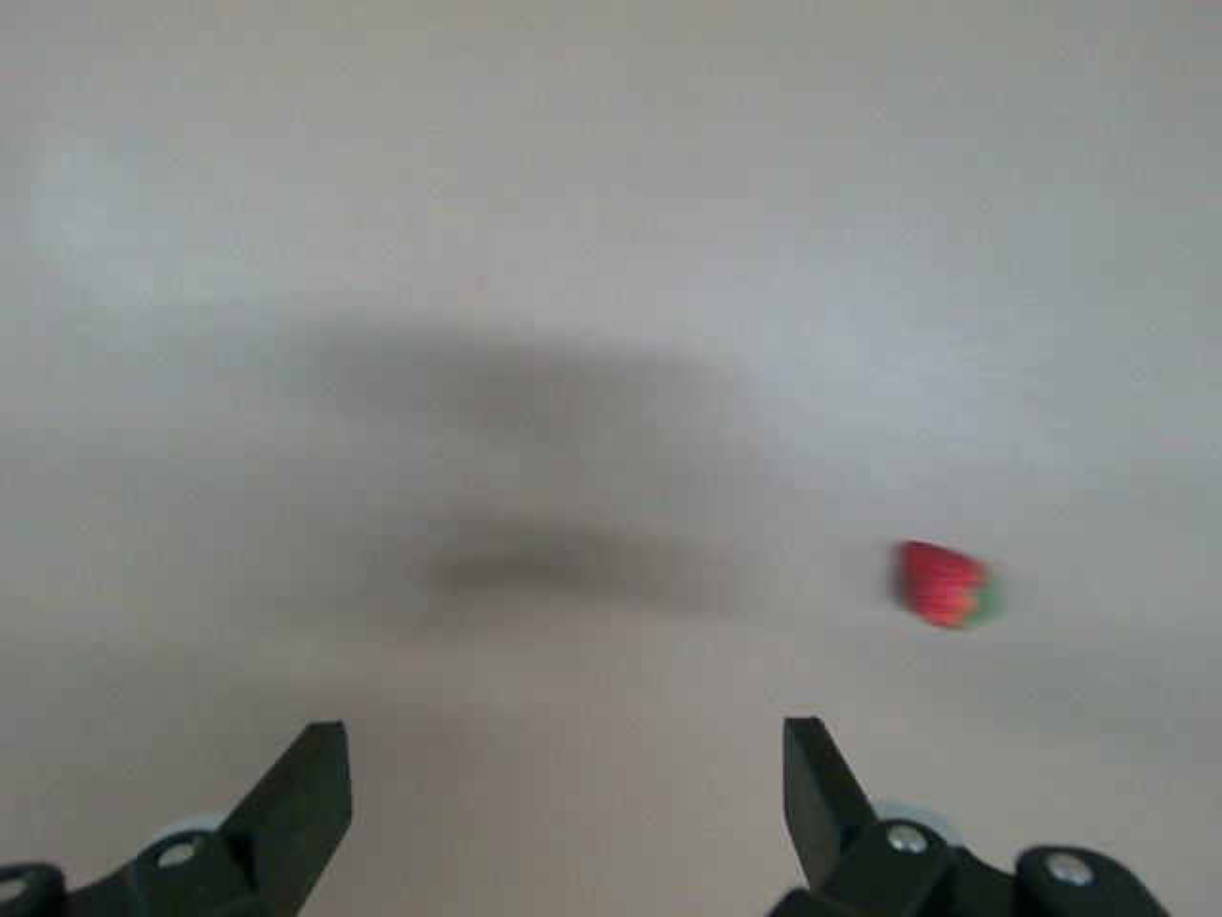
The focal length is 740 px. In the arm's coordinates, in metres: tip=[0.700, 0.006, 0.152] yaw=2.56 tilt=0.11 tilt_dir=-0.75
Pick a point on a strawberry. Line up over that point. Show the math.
Strawberry: pixel (948, 591)
Where the gripper would land: (625, 565)
Gap right in the image: about 0.131 m
Gap up in the image: about -0.006 m
Image right, in the arm's axes = (cos(yaw), sin(yaw)) = (cos(2.56), sin(2.56)) = (-0.836, 0.549)
Image up, in the arm's axes = (-sin(yaw), cos(yaw)) = (-0.549, -0.836)
Move = gap right * image right + gap up * image up = 0.131 * (-0.836, 0.549) + (-0.006) * (-0.549, -0.836) = (-0.106, 0.077) m
Goal = tip + move = (0.700, 0.006) + (-0.106, 0.077) = (0.594, 0.083) m
Length of the move = sqrt((-0.106)^2 + 0.077^2) = 0.131 m
Lined up to begin with (within 0.02 m)? 0.131 >= 0.02, so no
